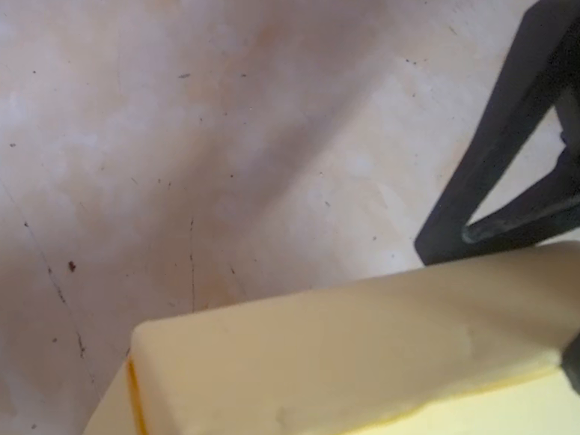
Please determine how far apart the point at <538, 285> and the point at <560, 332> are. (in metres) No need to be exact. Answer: About 0.02 metres apart.
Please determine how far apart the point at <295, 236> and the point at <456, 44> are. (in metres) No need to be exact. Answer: About 0.19 metres apart.
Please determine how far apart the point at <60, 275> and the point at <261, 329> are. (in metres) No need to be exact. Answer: About 0.12 metres apart.
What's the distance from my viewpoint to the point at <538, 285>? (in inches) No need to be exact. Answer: That's 6 inches.
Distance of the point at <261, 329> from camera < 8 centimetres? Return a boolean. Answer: False
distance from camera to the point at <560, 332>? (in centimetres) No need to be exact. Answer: Around 14 centimetres.
